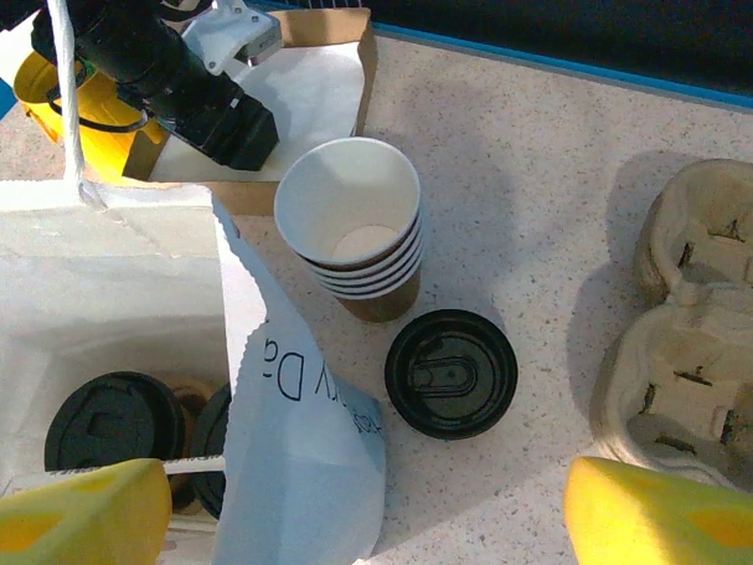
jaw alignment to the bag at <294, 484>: Left by 2.5 cm, then down by 6.8 cm
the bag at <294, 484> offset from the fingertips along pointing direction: 6.4 cm
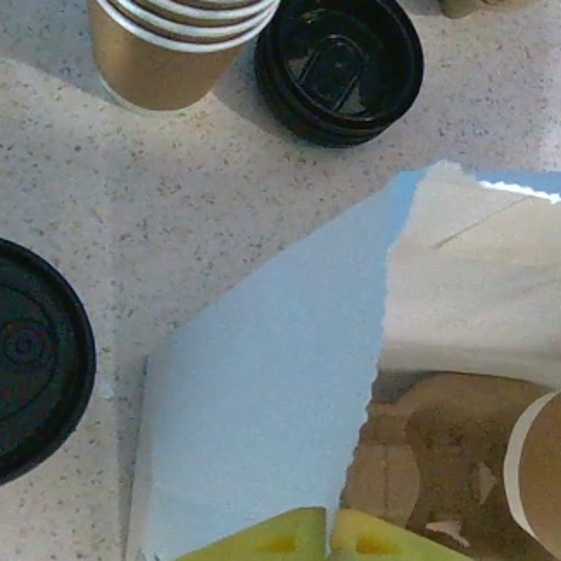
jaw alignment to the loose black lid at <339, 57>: Right by 0.6 cm, then up by 2.3 cm
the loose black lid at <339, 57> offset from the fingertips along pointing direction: 33.0 cm
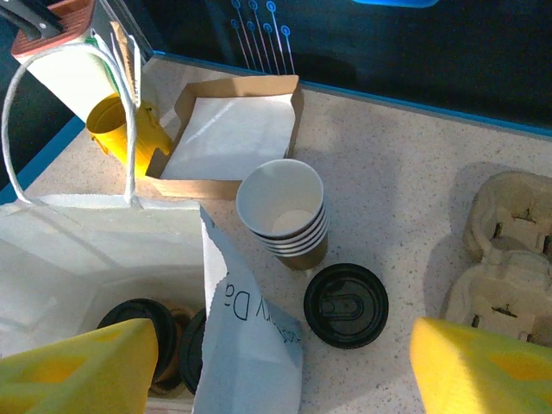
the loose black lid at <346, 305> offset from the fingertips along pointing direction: 22.1 cm
